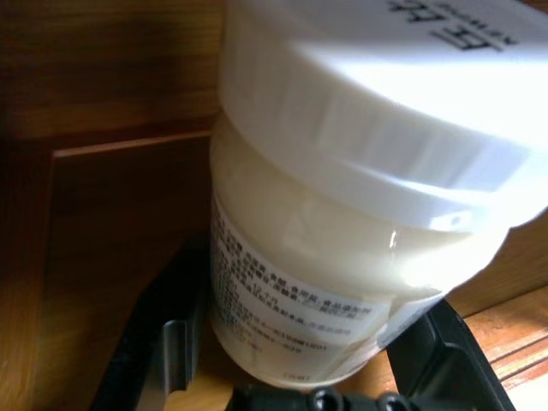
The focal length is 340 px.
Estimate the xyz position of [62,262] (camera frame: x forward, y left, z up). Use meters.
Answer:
(0.106, 0.068, -0.018)

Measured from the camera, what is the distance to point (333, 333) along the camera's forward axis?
0.063 meters

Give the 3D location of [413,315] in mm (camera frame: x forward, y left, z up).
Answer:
(63, -26, -21)

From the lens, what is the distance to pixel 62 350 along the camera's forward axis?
91 mm

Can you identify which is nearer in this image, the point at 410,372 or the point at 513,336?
the point at 410,372

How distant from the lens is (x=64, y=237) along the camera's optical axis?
0.112 metres

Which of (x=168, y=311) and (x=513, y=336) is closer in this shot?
(x=168, y=311)

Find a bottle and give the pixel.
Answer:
(342,196)

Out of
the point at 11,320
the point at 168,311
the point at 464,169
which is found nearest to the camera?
the point at 464,169

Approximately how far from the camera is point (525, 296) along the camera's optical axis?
0.396 ft

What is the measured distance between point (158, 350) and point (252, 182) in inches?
1.47

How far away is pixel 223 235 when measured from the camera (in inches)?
2.46

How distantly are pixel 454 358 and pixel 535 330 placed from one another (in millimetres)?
70

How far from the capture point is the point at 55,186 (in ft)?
0.406

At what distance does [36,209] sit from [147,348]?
0.278ft

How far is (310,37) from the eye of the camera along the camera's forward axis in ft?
0.147

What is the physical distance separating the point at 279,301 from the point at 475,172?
3.7 cm

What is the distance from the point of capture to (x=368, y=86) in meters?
0.042
